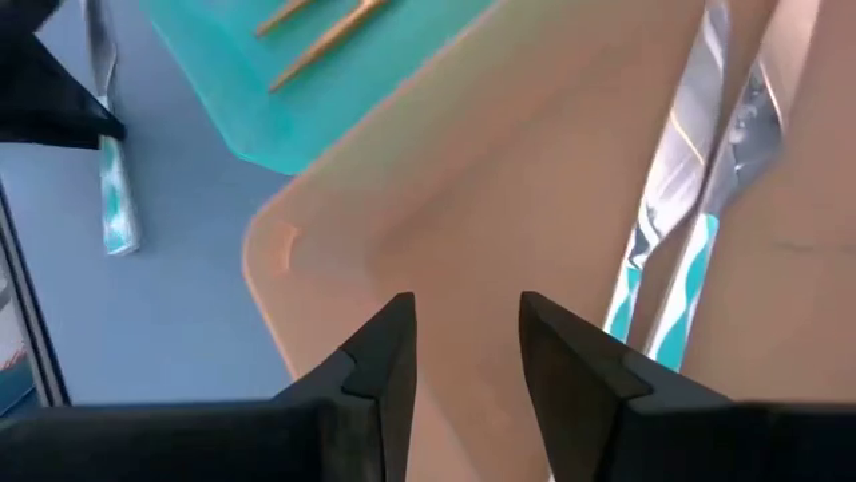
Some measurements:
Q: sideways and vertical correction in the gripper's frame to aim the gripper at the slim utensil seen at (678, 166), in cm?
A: right: 8.6 / up: 2.4
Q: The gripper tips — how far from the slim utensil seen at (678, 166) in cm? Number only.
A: 11.4
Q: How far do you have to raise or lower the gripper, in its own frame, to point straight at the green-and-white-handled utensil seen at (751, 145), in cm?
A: up: 3.3
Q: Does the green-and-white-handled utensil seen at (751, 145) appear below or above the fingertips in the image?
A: Above.
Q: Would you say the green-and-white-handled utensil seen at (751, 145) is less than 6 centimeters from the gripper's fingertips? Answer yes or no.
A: No.
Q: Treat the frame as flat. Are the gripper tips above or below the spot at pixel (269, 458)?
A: Above.
